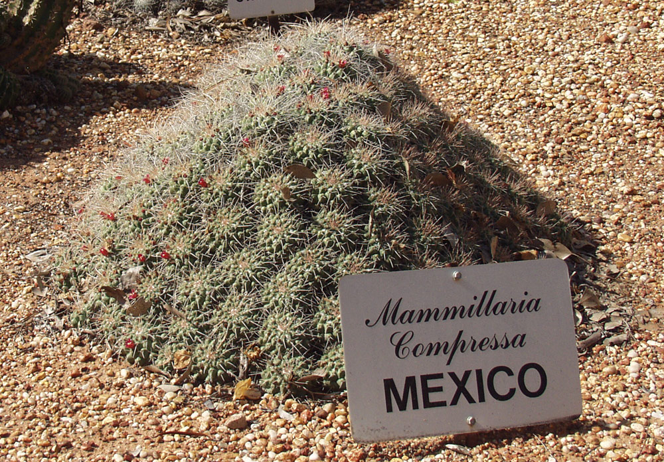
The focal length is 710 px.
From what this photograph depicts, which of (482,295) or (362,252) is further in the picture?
(362,252)

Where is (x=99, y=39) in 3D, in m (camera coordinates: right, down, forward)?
(-2.13, -1.76, 6.55)

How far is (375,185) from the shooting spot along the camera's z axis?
10.6 ft

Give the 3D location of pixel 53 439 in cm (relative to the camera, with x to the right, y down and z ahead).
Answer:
(-105, 78, 269)

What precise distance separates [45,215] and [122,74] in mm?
2105

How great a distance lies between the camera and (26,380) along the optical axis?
3.06m

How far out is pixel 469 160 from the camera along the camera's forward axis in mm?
3793

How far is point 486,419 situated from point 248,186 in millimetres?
1440

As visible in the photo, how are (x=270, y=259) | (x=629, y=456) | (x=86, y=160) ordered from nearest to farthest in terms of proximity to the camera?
1. (x=629, y=456)
2. (x=270, y=259)
3. (x=86, y=160)

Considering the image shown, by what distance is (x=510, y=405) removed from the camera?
2551mm

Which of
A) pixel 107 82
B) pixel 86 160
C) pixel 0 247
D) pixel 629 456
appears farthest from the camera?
pixel 107 82

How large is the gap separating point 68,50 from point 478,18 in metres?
3.68

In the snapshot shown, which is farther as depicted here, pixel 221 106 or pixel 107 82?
pixel 107 82

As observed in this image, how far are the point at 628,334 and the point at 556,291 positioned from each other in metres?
0.96

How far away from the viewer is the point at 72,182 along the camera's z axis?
4664 millimetres

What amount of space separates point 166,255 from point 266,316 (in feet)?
1.81

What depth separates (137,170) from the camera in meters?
3.67

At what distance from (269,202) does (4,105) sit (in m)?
3.08

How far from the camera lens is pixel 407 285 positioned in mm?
2537

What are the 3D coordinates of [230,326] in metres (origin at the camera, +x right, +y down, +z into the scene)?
(-0.43, 0.40, 3.02)

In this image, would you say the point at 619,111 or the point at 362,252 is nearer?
the point at 362,252

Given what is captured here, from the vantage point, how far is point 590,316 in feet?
11.5

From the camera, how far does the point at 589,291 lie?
360 cm
